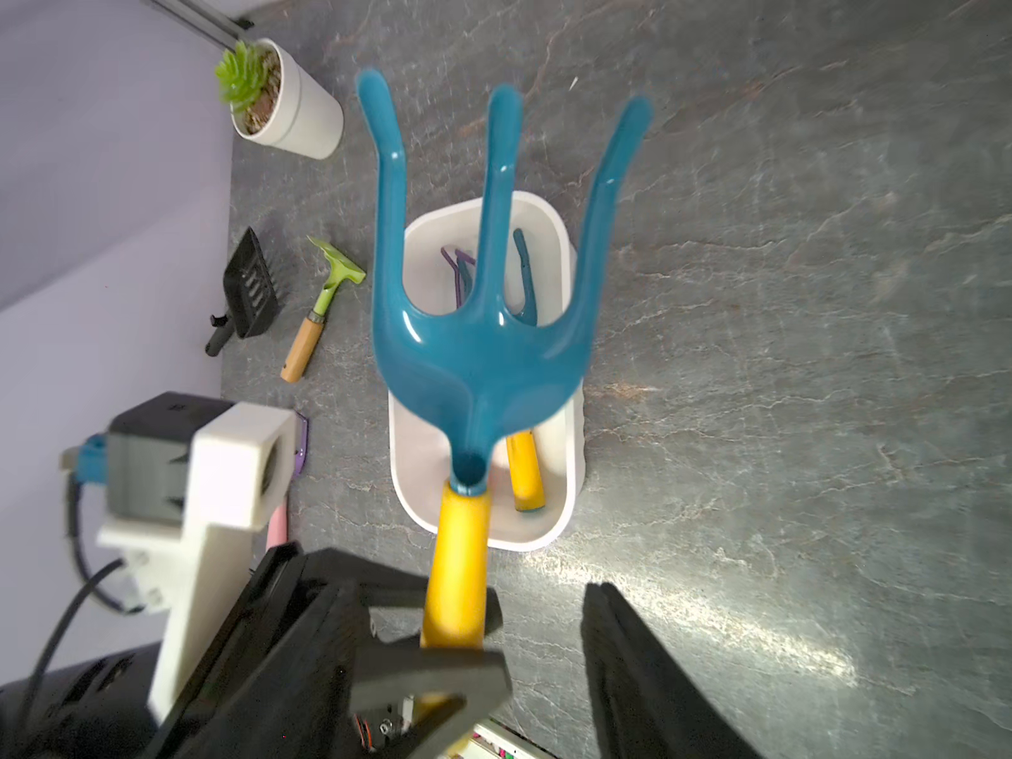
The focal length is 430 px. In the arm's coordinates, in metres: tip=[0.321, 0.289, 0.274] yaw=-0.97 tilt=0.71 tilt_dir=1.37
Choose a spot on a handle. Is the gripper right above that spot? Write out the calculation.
Handle: pixel (313, 325)
Going straight down, the gripper lands at: (646, 450)
Error right in the image ≈ -0.356 m
Error up in the image ≈ 0.107 m
Image right, in the arm's axes = (cos(yaw), sin(yaw)) = (cos(-0.97), sin(-0.97)) = (0.565, -0.825)
Image up, in the arm's axes = (-sin(yaw), cos(yaw)) = (0.825, 0.565)
Move = error right × image right + error up × image up = -0.356 × (0.565, -0.825) + 0.107 × (0.825, 0.565) = (-0.113, 0.354) m
Target = tip + move = (0.321, 0.289) + (-0.113, 0.354) = (0.208, 0.643) m
Length of the move = √((-0.113)² + 0.354²) = 0.372 m
Lined up (within 0.02 m)? 0.372 ≥ 0.02, so no
